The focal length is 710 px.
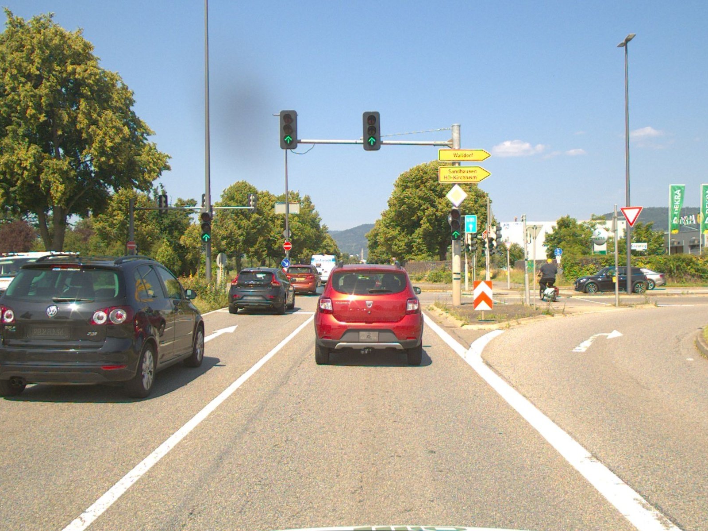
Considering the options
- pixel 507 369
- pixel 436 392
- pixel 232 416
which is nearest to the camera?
pixel 232 416

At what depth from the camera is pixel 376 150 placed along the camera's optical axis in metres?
26.9

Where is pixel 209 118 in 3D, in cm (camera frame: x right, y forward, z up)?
(-558, 2766, 541)

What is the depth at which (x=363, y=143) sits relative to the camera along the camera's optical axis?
27.1 m

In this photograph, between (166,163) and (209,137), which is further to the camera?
(166,163)

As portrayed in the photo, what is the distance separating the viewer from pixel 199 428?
22.7 feet

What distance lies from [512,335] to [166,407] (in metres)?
9.96

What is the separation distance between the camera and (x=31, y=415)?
734 cm

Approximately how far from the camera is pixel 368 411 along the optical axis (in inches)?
298

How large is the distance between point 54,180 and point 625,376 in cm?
4007

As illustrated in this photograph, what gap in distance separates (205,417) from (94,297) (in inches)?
65.7

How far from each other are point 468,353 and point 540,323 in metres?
6.95

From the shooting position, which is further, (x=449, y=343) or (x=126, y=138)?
(x=126, y=138)

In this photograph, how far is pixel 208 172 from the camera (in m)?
27.5

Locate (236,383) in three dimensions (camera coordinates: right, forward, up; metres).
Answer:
(-1.53, 9.34, -1.46)

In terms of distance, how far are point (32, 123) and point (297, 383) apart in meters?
39.4

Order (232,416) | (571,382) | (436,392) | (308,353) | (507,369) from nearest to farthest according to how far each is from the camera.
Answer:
(232,416)
(436,392)
(571,382)
(507,369)
(308,353)

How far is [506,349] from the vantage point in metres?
13.4

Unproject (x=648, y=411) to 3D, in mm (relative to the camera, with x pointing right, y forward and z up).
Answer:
(3165, 7616, -1500)

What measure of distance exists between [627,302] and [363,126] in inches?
483

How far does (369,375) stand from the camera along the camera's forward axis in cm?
1026

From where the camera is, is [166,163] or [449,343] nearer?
[449,343]

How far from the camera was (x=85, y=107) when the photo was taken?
4410 cm
